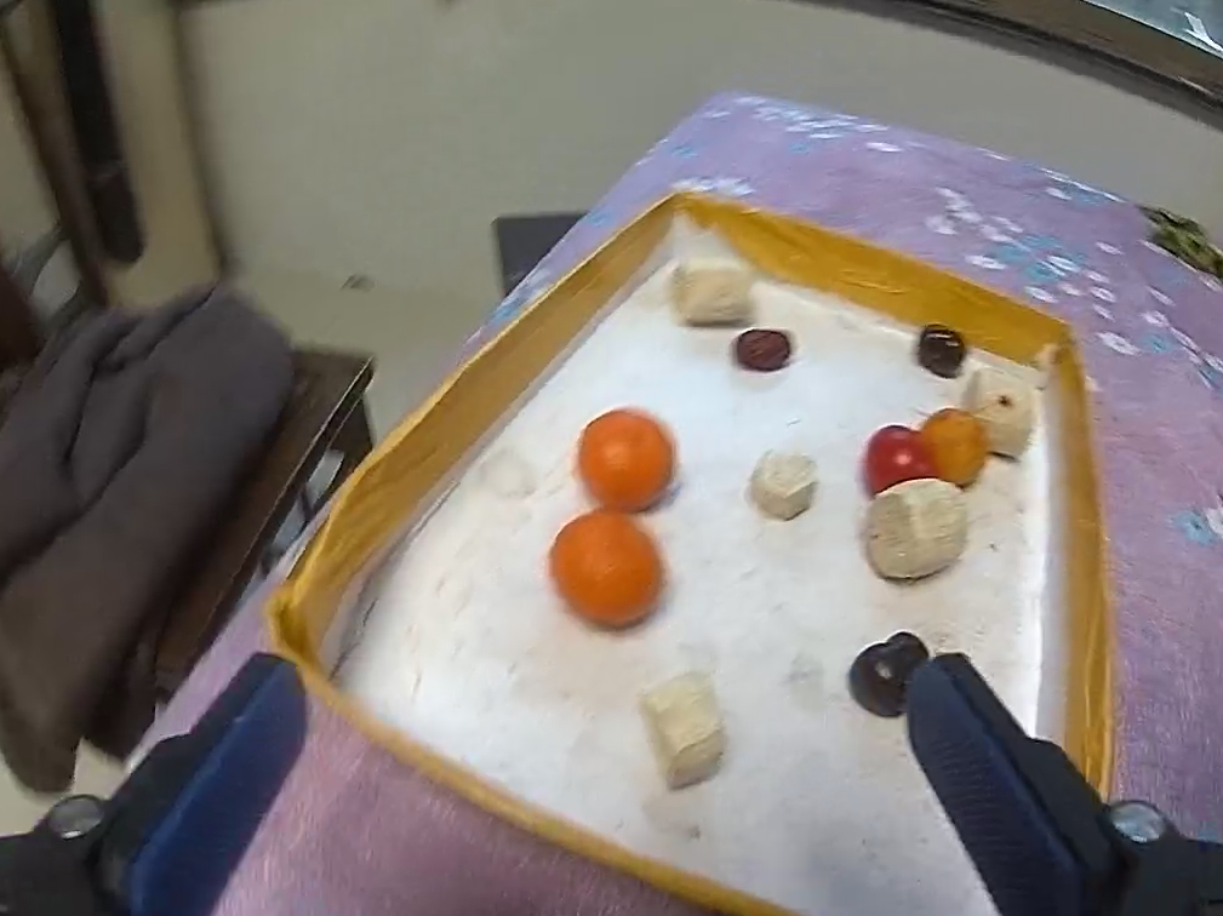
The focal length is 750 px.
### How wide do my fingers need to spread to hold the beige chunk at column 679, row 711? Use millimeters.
19

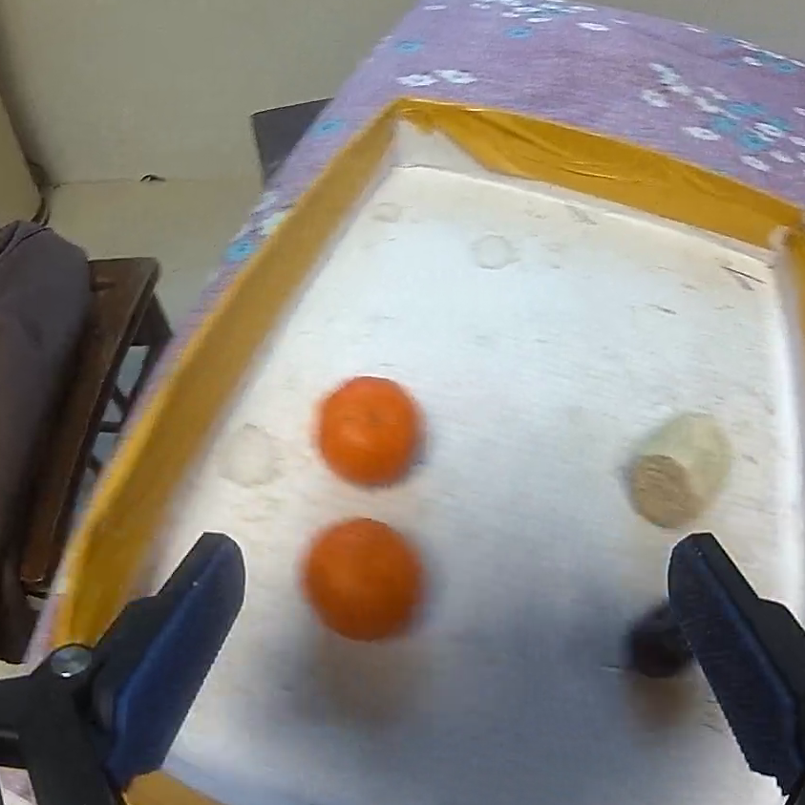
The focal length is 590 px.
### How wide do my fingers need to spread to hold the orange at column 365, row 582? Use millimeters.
33

